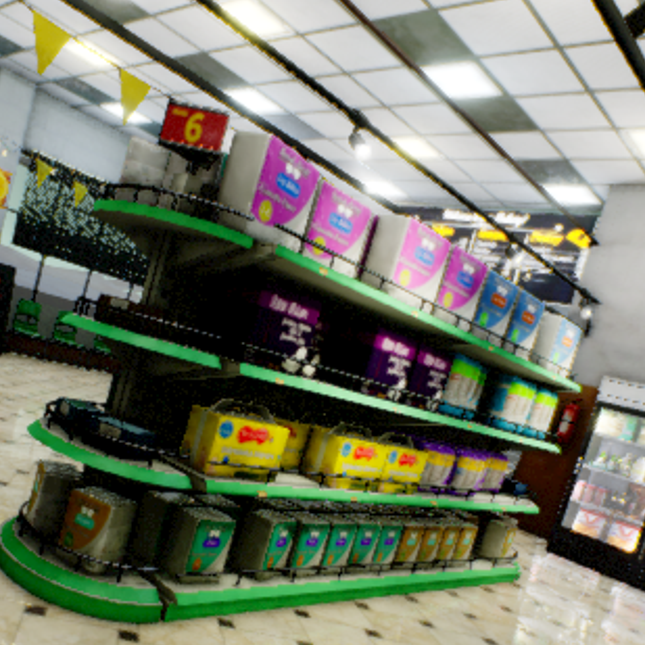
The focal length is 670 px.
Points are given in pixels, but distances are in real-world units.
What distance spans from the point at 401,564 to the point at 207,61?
7511 millimetres

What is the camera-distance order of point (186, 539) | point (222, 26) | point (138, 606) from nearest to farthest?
1. point (138, 606)
2. point (186, 539)
3. point (222, 26)

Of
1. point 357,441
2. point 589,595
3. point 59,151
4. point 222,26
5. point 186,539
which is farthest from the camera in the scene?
point 59,151

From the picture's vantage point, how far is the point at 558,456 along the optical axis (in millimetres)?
9593

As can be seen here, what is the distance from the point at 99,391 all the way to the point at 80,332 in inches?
150

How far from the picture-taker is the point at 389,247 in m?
4.15

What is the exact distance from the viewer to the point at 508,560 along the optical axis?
641 cm

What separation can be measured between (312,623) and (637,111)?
6.74 m

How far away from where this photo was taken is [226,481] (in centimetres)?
327

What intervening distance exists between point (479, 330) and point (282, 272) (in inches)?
70.6

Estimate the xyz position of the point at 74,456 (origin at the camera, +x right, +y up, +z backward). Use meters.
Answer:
(-1.18, -0.64, -3.01)

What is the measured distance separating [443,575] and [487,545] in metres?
1.12

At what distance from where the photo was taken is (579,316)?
32.7 ft

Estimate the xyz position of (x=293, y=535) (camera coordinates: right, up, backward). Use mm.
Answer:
(-179, -1293, -3877)

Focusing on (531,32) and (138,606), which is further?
(531,32)

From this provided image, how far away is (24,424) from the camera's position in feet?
21.9

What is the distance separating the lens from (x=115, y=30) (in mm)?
3899

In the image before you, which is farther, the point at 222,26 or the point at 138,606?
the point at 222,26

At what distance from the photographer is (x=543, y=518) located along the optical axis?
31.1ft

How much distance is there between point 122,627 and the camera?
289 cm

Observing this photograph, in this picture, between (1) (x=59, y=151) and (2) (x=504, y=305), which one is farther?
(1) (x=59, y=151)

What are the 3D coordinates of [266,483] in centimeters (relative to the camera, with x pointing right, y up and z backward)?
(-31, -88, -351)

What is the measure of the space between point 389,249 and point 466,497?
2246 millimetres
